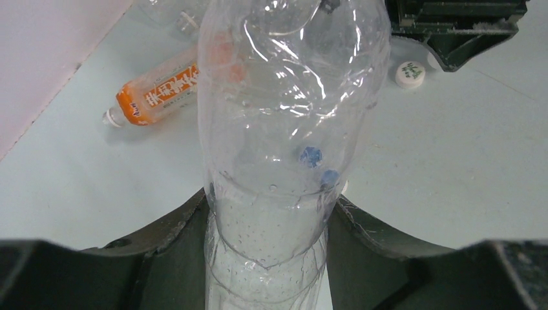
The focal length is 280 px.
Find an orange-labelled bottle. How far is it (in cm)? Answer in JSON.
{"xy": [159, 93], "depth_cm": 36.3}
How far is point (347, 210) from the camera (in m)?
0.10
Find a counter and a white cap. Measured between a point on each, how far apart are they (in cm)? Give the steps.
Counter: at (96, 181), depth ≈ 42.7 cm
White cap: at (411, 74), depth ≈ 30.7 cm
Gap across the image ≈ 44.8 cm
Depth gap = 42.7 − 30.7 = 12.0 cm
Straight-line distance = √(gap across the image² + depth gap²) = √(44.8² + 12.0²) = 46.4 cm
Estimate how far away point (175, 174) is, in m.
0.38
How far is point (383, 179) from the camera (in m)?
0.30
